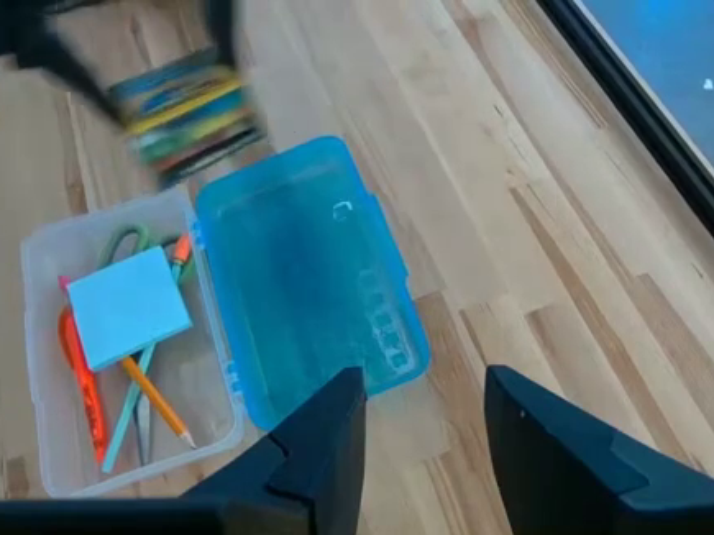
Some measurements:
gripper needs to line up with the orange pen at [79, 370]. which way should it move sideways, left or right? left
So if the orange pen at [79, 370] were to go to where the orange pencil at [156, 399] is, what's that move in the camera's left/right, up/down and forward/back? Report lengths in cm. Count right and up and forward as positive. (6.8, -1.9, -1.8)
